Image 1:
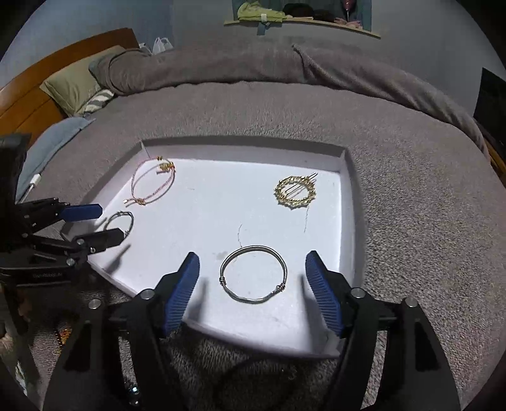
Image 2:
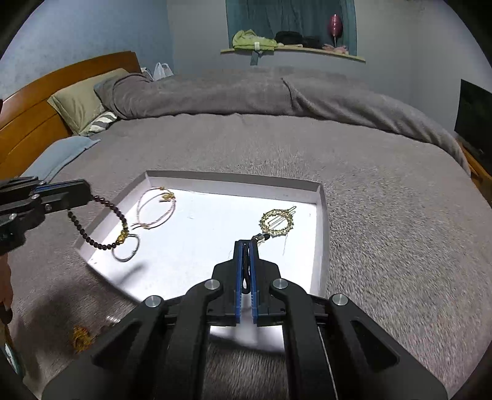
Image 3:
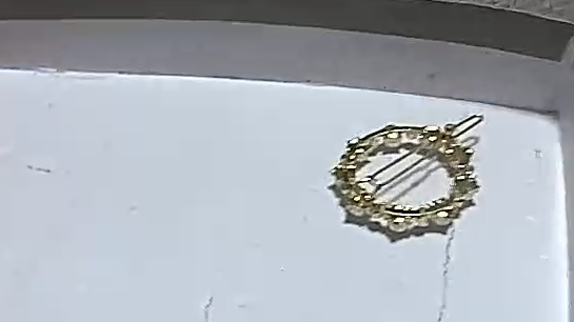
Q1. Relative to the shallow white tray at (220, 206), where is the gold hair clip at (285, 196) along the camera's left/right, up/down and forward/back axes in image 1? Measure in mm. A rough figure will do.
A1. 64 millimetres right, 10 millimetres up and 4 millimetres back

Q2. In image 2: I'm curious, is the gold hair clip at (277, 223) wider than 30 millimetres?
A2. Yep

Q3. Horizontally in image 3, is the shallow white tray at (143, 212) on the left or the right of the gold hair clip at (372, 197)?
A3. Left

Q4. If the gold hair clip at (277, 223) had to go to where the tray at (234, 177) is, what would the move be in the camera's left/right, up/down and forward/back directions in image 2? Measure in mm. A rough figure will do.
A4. 53 millimetres left, 59 millimetres up and 36 millimetres forward

